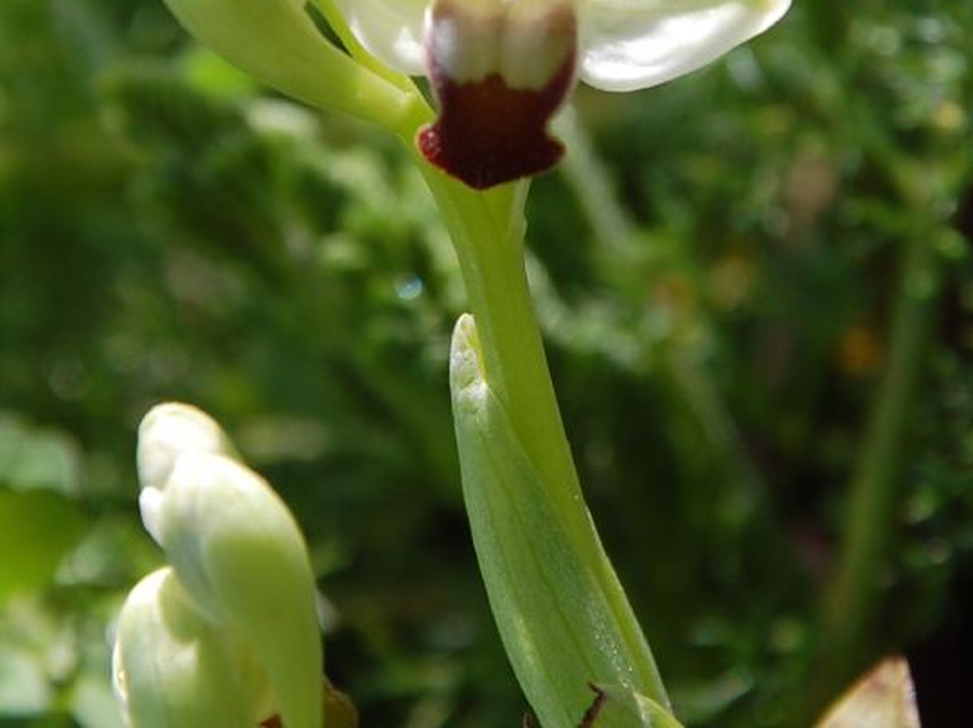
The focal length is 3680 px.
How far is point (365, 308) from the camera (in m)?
0.26
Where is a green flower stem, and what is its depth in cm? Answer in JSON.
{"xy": [529, 381], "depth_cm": 18.4}
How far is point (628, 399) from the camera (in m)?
0.26
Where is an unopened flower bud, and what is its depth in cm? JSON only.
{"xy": [207, 725], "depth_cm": 18.2}
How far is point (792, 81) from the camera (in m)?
0.27
